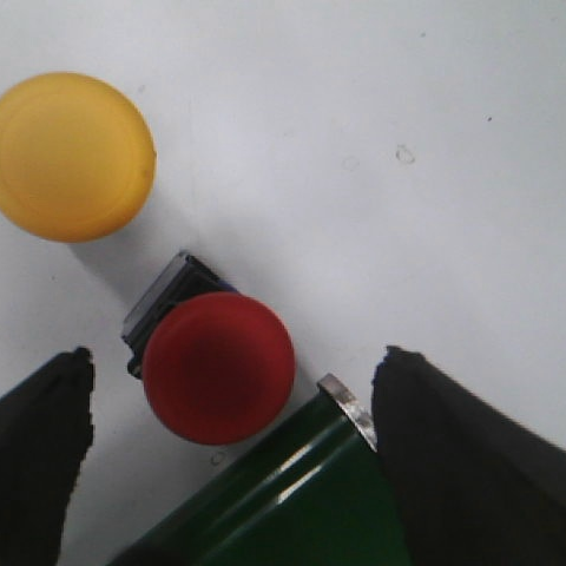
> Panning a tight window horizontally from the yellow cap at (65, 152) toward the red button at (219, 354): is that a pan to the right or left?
right
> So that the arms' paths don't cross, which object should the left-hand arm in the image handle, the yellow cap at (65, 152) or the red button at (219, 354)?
the yellow cap
